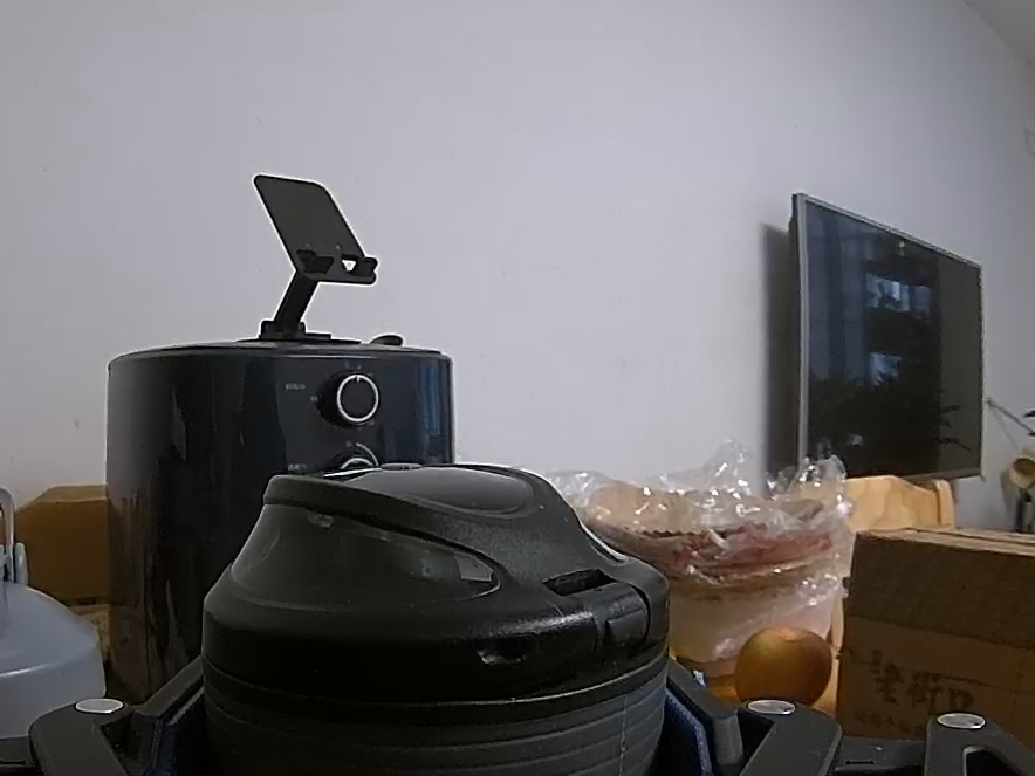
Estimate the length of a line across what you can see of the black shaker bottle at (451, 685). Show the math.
True span ≈ 5.9 cm
Endpoints: (203, 687), (665, 684)
Span in pixels = √((665 - 203)² + (687 - 684)²) = 462 px
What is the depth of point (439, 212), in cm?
115.7
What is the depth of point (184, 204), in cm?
96.4
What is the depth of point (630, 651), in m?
0.103
